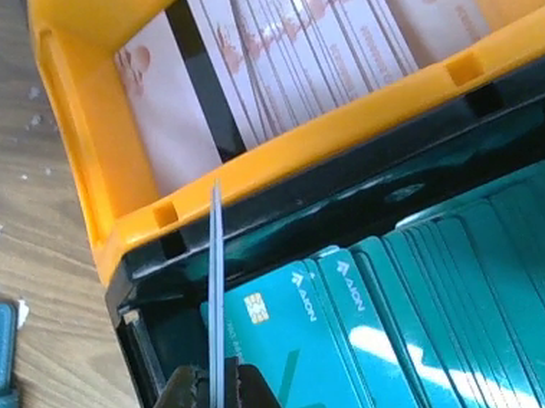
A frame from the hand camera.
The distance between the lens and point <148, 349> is 19.4 cm.
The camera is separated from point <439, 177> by 18.5 cm.
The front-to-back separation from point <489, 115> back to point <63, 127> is 8.9 cm.
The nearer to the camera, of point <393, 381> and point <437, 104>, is point <437, 104>.
